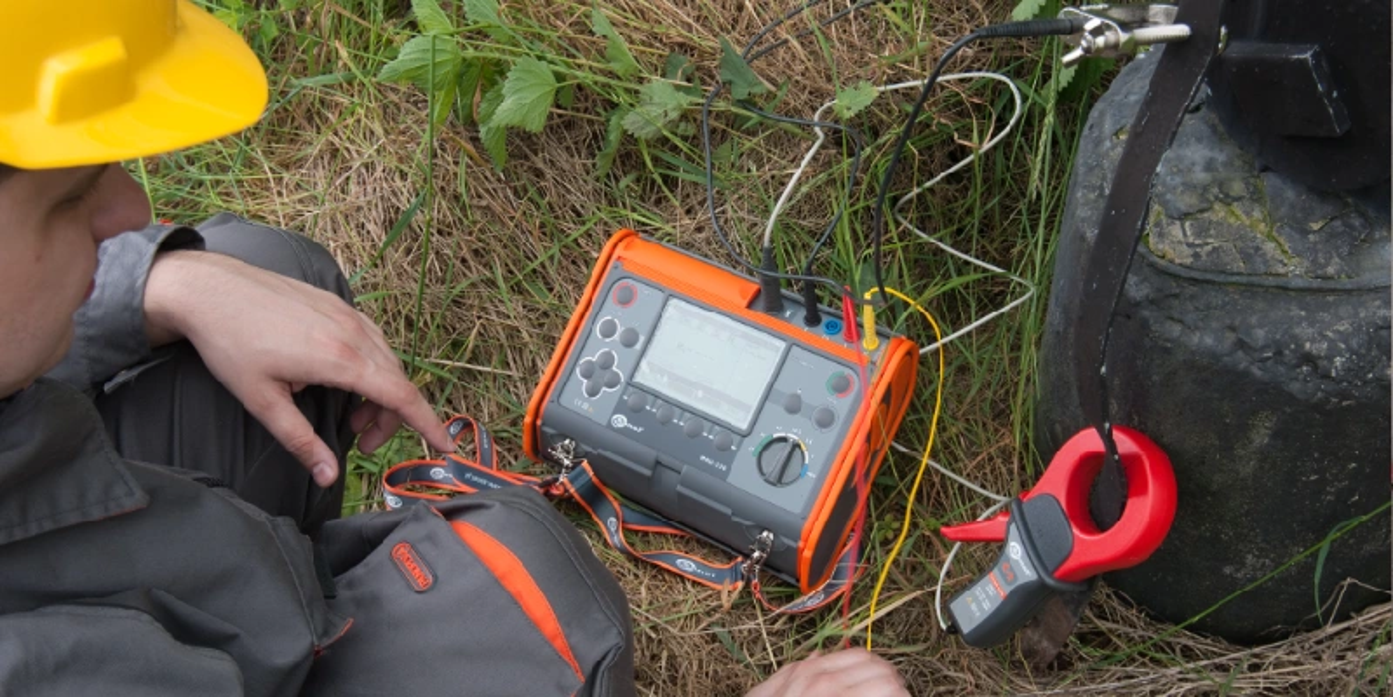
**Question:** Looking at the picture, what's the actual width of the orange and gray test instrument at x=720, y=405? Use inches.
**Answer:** 11.4in

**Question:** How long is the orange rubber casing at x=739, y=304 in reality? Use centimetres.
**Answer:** 29.1cm

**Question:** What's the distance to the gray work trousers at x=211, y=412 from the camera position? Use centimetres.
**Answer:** 137.9cm

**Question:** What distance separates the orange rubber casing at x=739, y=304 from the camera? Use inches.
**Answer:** 62.5in

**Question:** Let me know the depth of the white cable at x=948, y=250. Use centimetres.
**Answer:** 163.9cm

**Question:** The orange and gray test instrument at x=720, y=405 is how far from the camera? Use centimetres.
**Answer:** 157.3cm

